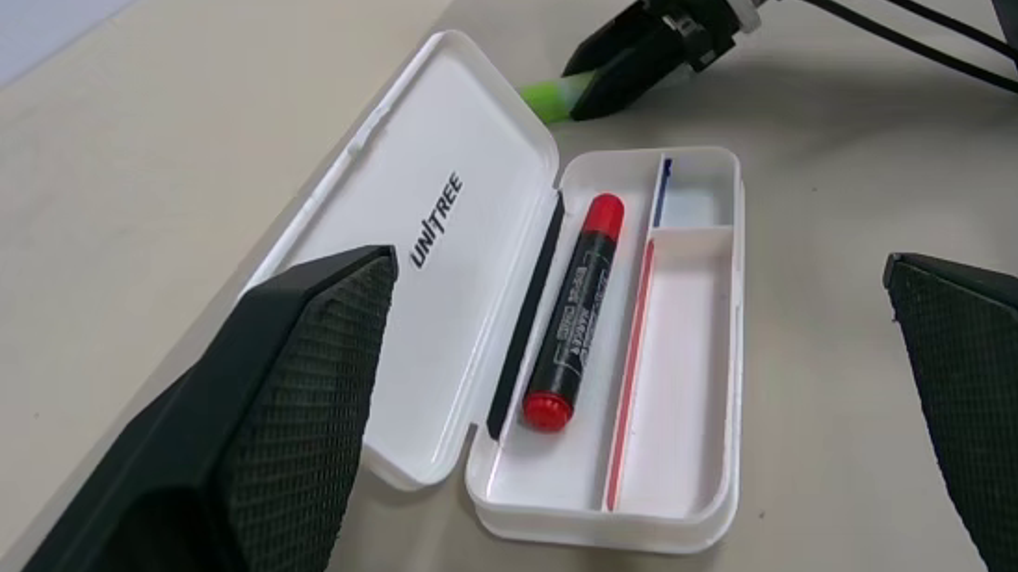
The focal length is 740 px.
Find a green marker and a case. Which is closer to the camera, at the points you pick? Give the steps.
Green marker: pixel (550, 101), depth ≈ 43.2 cm
Case: pixel (443, 179), depth ≈ 29.2 cm
Compare the depths: 29.2 < 43.2
Closer to the camera: case
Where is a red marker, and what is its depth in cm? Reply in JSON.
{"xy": [554, 383], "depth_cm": 26.6}
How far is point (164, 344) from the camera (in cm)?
34.7
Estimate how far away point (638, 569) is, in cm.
22.7
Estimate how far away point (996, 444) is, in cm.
7.6
